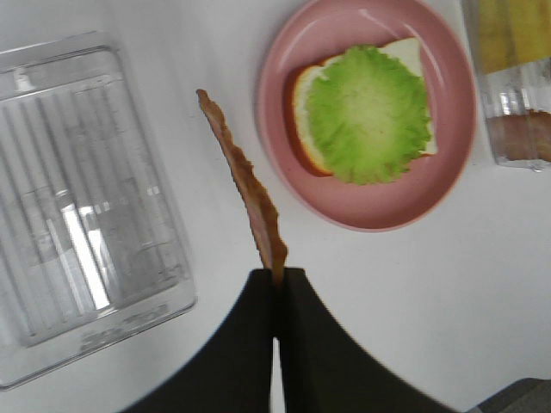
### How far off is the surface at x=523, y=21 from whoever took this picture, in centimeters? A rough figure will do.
36 centimeters

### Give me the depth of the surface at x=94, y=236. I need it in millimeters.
322 millimeters

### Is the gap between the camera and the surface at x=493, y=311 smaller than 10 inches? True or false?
False

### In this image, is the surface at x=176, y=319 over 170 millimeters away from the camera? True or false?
True

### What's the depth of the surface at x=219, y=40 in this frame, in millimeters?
346 millimeters

